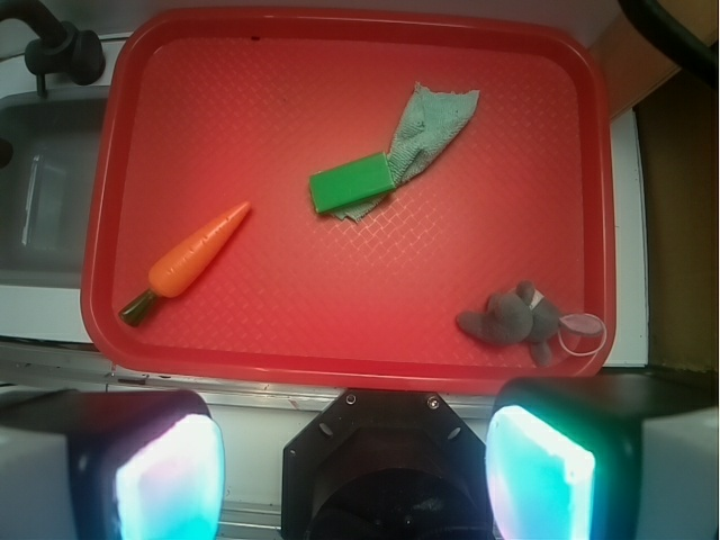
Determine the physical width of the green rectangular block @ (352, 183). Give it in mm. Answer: Approximately 32 mm.
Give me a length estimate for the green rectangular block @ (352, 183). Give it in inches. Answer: Approximately 2.5 in.
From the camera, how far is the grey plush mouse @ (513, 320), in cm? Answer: Approximately 27.2 cm.
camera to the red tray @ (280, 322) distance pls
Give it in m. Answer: Approximately 0.295 m.
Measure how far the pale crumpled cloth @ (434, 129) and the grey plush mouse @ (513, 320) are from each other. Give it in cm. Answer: Approximately 16.2 cm.
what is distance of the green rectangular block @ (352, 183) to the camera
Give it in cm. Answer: Approximately 28.7 cm.
